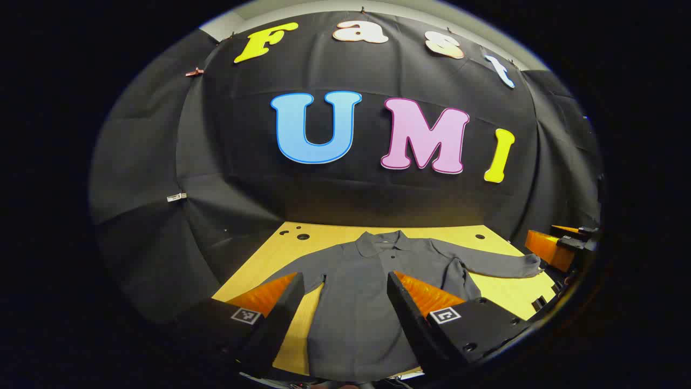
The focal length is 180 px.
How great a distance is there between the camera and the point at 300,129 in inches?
21.85

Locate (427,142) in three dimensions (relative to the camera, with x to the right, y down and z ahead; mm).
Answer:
(298, -228, 542)

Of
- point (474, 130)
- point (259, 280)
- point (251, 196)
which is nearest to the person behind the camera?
point (259, 280)

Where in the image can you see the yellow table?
(502,292)

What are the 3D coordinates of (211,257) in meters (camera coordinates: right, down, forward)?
(-0.619, 0.315, 0.580)

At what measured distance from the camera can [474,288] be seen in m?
0.281

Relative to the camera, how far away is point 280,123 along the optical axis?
1.787 ft

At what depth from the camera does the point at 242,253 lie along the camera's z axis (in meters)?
0.711

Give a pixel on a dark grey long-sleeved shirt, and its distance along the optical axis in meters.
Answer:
(356, 292), 0.385 meters

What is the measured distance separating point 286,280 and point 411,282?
10.7 cm

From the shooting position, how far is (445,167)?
580mm

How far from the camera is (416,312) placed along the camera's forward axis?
78 mm

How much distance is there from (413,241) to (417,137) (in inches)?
17.24

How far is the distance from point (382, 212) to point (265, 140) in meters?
0.583

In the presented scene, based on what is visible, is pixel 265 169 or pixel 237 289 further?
pixel 265 169

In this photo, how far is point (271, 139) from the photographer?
1.900 feet

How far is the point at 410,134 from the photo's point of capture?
537 millimetres

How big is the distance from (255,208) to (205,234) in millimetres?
292

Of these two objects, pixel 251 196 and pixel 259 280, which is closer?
pixel 259 280
